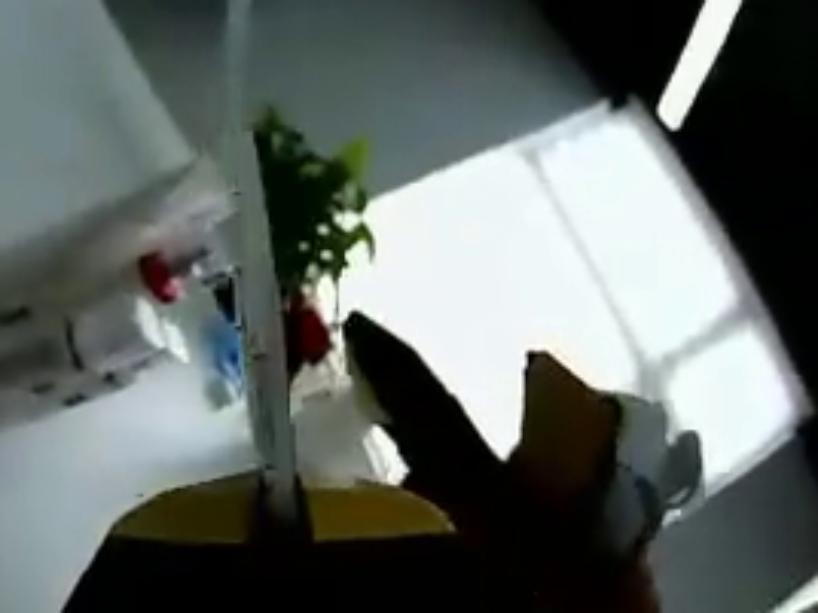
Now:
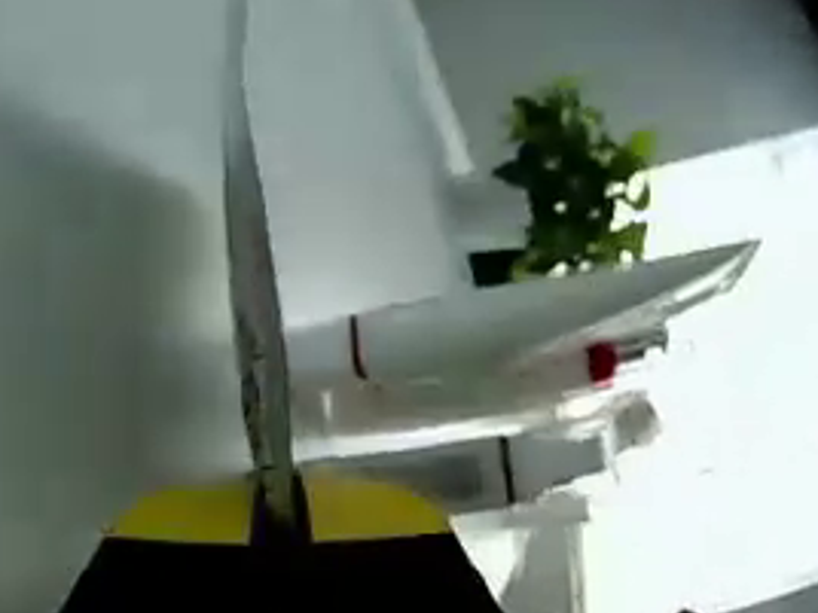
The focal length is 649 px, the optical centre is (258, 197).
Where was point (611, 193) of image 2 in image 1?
[332, 204]
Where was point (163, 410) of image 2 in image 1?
out of view
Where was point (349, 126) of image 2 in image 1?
[21, 160]
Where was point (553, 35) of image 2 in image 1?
[297, 74]
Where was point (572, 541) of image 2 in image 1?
hidden
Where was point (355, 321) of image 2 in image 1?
out of view
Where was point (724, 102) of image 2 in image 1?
[472, 108]
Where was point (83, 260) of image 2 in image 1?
out of view
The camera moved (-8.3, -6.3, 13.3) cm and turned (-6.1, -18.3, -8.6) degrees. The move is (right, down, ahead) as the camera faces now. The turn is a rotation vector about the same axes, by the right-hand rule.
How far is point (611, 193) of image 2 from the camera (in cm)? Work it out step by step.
Same point in image 1: (332, 204)
Lens distortion: too large to triangulate
Estimated depth ≈ 94.7 cm
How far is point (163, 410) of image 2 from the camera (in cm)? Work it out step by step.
Same point in image 1: out of view, so can't triangulate
Estimated depth ≈ 17.1 cm
